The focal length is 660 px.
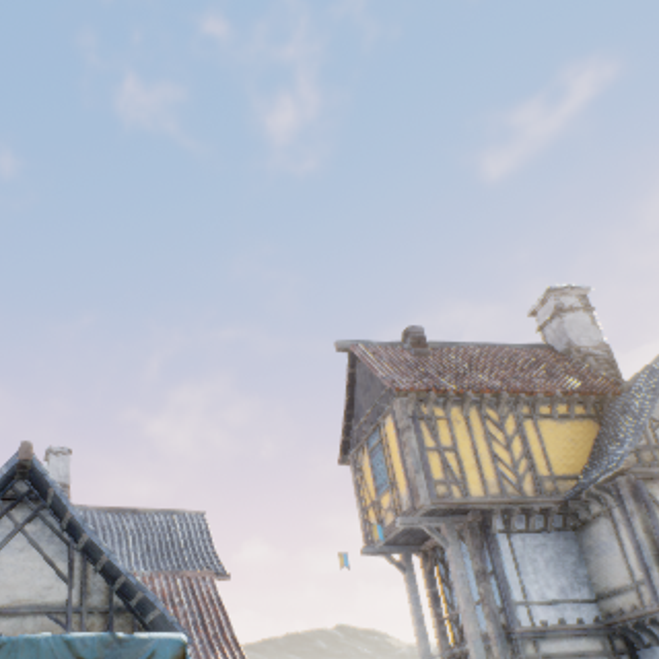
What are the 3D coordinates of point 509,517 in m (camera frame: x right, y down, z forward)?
(4.42, 4.94, 17.26)

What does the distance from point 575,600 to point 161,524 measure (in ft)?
43.4

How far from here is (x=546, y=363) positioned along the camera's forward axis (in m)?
21.6

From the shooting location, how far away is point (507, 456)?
17.8m

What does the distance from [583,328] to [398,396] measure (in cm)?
828

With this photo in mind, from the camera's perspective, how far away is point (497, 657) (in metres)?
15.6

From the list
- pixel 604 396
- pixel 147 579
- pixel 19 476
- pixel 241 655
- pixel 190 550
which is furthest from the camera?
pixel 190 550

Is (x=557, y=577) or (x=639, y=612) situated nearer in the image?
(x=639, y=612)

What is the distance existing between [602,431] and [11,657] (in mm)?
16680

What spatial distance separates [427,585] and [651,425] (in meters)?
7.14

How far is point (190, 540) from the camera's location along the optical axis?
72.3 feet

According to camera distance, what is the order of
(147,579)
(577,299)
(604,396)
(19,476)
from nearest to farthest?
(19,476) → (147,579) → (604,396) → (577,299)

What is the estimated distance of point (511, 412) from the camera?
1870 centimetres

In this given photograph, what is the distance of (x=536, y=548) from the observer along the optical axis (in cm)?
1721

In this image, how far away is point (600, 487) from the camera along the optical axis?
1654 centimetres

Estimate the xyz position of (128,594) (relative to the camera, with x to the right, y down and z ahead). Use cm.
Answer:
(-313, 417, 947)

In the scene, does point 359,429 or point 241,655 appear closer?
point 241,655

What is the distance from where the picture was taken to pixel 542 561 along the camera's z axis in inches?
671

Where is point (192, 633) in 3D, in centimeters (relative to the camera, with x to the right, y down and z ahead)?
(-332, 744, 1487)

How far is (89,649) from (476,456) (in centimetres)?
1311

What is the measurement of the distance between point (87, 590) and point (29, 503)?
5.53ft

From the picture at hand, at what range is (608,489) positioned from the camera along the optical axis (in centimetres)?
1655

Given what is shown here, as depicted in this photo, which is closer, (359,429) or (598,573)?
(598,573)
